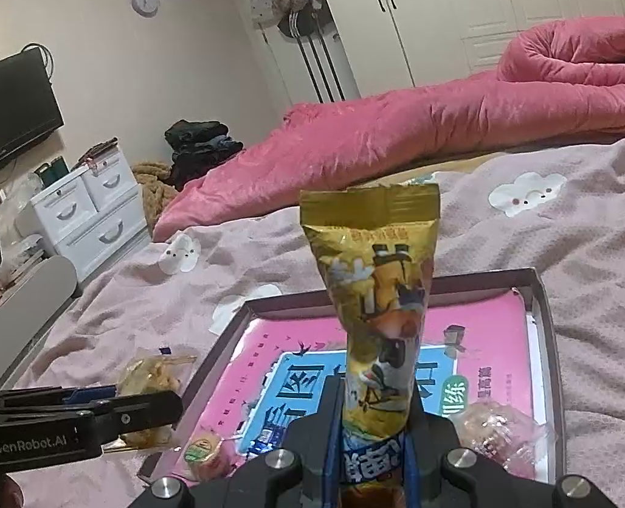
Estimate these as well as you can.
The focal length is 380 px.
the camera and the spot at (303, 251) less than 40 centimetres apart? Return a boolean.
False
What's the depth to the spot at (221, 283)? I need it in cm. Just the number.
53.3
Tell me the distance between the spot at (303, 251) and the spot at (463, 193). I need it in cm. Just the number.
21.4
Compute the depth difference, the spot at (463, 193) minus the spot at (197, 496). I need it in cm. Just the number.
36.2
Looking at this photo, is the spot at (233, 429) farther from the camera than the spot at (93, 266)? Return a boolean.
False
